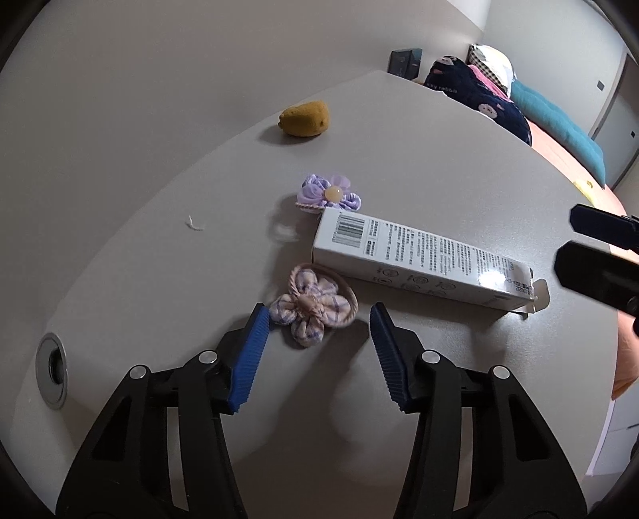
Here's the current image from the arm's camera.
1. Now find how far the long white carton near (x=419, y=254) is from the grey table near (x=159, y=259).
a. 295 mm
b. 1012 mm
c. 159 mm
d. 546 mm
c.
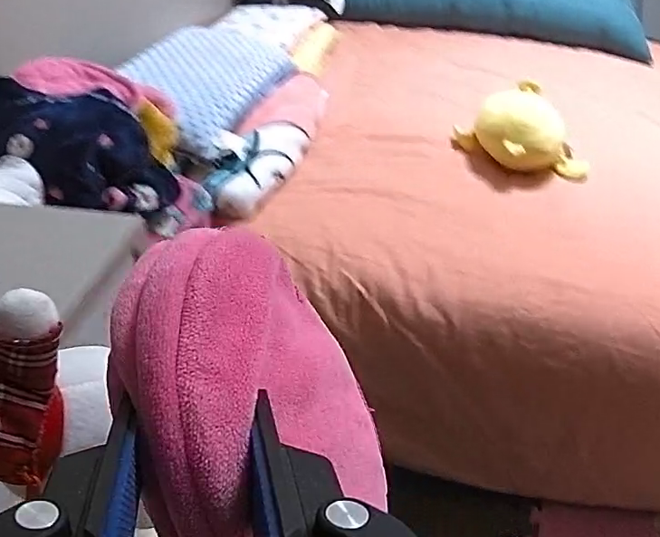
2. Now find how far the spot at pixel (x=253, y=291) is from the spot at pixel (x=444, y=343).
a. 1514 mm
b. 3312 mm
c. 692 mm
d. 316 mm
c.
